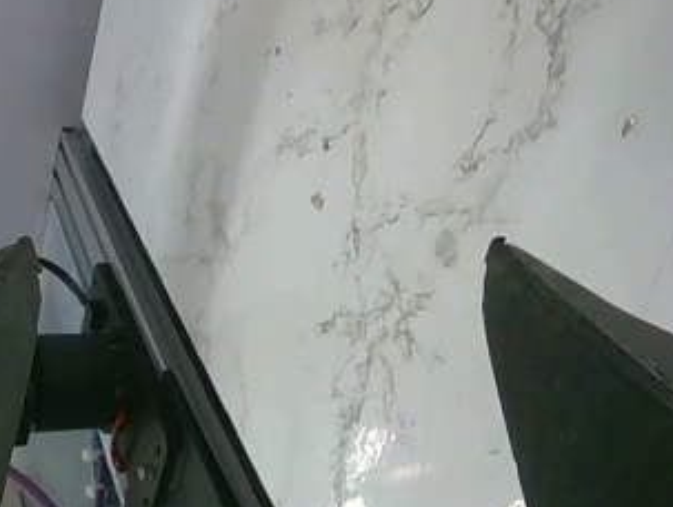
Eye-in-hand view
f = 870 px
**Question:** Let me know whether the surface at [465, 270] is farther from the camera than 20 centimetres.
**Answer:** yes

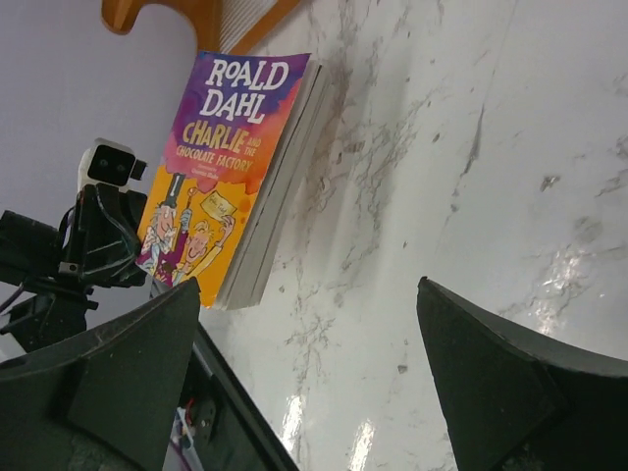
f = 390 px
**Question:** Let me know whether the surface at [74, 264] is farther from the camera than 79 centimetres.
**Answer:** no

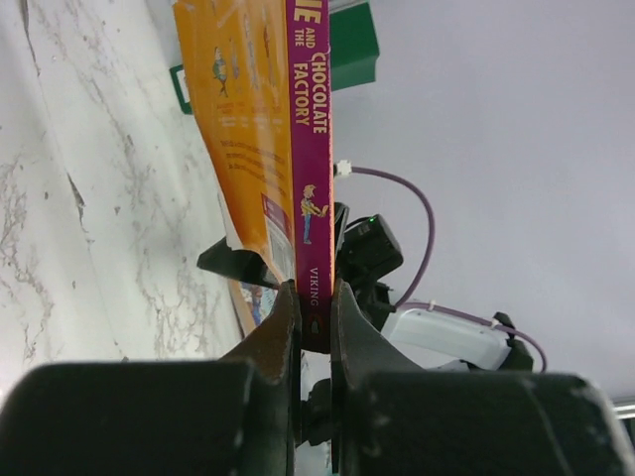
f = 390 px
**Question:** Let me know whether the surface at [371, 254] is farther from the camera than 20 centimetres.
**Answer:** yes

